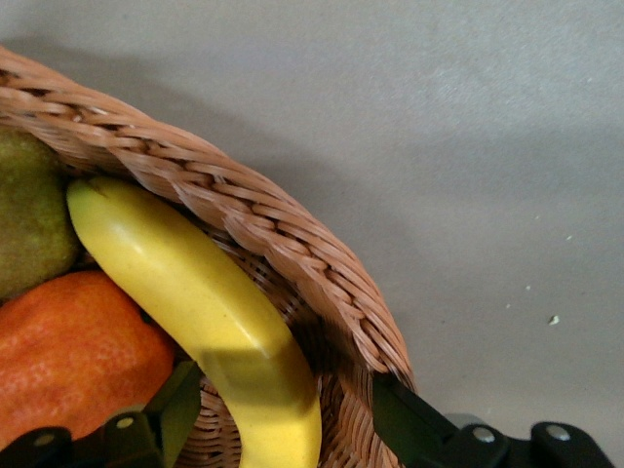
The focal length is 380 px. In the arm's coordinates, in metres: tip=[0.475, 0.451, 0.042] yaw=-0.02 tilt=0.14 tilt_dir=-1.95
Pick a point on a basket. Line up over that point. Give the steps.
Basket: at (317, 283)
Where the gripper would land: (289, 372)
Offset right in the picture ~ 0.013 m
Offset up in the picture ~ 0.047 m
Picture right, in the arm's axes = (cos(yaw), sin(yaw)) = (cos(-0.02), sin(-0.02)) = (1.000, -0.020)
Picture up, in the arm's axes = (-sin(yaw), cos(yaw)) = (0.020, 1.000)
Move = offset right * picture right + offset up * picture up = 0.013 * (1.000, -0.020) + 0.047 * (0.020, 1.000) = (0.014, 0.047) m
New position = tip + move = (0.475, 0.451) + (0.014, 0.047) = (0.489, 0.498) m
Distance to move = sqrt(0.014**2 + 0.047**2) = 0.049 m
Lined up already (within 0.02 m)? 0.049 >= 0.02, so no
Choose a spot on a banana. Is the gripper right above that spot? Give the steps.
Banana: at (170, 267)
Where the gripper would land: (289, 372)
Offset right in the picture ~ -0.042 m
Offset up in the picture ~ 0.052 m
Picture right, in the arm's axes = (cos(yaw), sin(yaw)) = (cos(-0.02), sin(-0.02)) = (1.000, -0.020)
Picture up, in the arm's axes = (-sin(yaw), cos(yaw)) = (0.020, 1.000)
Move = offset right * picture right + offset up * picture up = -0.042 * (1.000, -0.020) + 0.052 * (0.020, 1.000) = (-0.041, 0.053) m
New position = tip + move = (0.475, 0.451) + (-0.041, 0.053) = (0.434, 0.504) m
Distance to move = sqrt((-0.041)**2 + 0.053**2) = 0.067 m
Lined up (within 0.02 m)? 0.067 >= 0.02, so no
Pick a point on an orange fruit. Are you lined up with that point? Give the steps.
Orange fruit: at (83, 360)
Where the gripper would land: (289, 372)
Offset right in the picture ~ -0.071 m
Offset up in the picture ~ 0.022 m
Picture right, in the arm's axes = (cos(yaw), sin(yaw)) = (cos(-0.02), sin(-0.02)) = (1.000, -0.020)
Picture up, in the arm's axes = (-sin(yaw), cos(yaw)) = (0.020, 1.000)
Move = offset right * picture right + offset up * picture up = -0.071 * (1.000, -0.020) + 0.022 * (0.020, 1.000) = (-0.071, 0.023) m
New position = tip + move = (0.475, 0.451) + (-0.071, 0.023) = (0.404, 0.474) m
Distance to move = sqrt((-0.071)**2 + 0.023**2) = 0.075 m
Lined up (within 0.02 m)? 0.075 >= 0.02, so no
